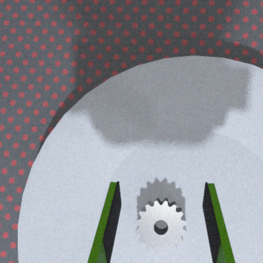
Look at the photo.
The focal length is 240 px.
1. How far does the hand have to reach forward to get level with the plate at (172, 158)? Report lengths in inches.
1.8
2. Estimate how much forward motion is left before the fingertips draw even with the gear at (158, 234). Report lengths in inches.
0.2
